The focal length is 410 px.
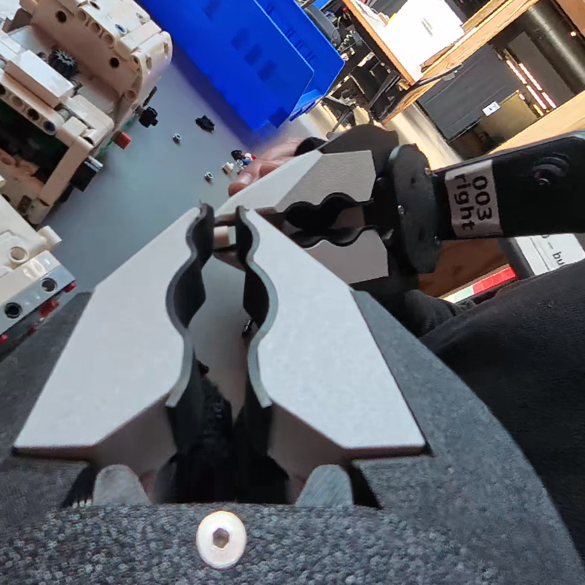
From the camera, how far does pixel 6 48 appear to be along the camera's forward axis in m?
0.16

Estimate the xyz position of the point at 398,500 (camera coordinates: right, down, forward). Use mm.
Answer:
(14, 28, 64)

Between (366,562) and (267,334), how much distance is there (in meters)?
0.04

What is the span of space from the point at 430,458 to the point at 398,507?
0.01m

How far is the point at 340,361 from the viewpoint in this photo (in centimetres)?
8.3

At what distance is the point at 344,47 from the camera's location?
3.69m

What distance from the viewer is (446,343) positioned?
1.035 feet

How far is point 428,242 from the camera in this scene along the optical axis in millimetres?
246

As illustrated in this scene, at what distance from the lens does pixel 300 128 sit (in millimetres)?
625

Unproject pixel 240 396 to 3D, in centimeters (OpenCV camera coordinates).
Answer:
(-3.8, 6.6, 27.4)

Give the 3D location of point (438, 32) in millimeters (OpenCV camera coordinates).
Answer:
(1226, -2301, 3614)

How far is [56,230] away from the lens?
221mm

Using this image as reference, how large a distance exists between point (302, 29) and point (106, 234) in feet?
1.68

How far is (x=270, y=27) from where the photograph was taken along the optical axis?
0.42 metres

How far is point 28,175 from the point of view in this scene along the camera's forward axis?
6.95 inches
